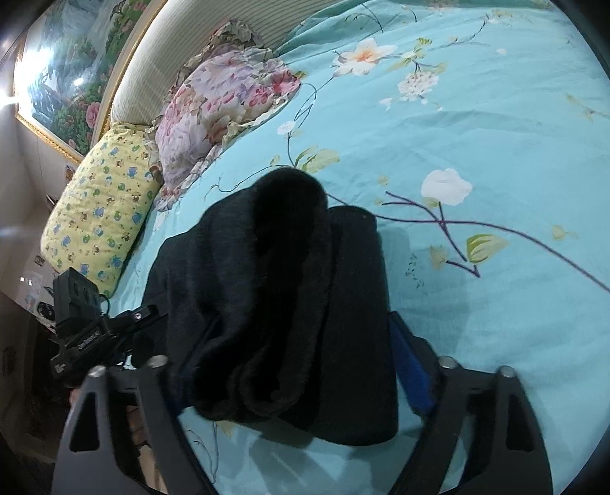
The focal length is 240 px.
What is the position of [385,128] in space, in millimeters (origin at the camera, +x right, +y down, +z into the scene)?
(67, -99, 170)

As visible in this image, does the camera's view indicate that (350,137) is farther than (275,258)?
Yes

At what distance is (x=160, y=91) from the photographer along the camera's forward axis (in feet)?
1.446

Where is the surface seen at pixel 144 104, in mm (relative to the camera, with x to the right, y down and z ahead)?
(-468, -421, 472)

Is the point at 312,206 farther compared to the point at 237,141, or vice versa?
the point at 237,141

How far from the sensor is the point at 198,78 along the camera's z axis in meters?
0.372

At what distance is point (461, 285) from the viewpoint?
88 mm

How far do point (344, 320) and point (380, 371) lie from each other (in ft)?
0.096

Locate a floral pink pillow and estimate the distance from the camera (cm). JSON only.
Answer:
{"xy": [225, 102], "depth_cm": 37.3}

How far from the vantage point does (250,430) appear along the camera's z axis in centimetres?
12.6

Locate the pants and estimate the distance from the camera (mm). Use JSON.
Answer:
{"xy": [274, 297], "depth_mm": 98}

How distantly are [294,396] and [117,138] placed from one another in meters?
0.839

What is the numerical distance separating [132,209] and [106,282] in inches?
8.44

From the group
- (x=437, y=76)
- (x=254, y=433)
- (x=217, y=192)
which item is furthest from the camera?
(x=217, y=192)

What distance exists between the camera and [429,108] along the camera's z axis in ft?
0.472

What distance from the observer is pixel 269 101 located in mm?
365

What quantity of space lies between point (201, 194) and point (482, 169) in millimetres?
414

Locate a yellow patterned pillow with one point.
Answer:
[99, 209]

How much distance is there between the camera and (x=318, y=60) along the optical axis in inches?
12.71

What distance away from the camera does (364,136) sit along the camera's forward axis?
0.600ft
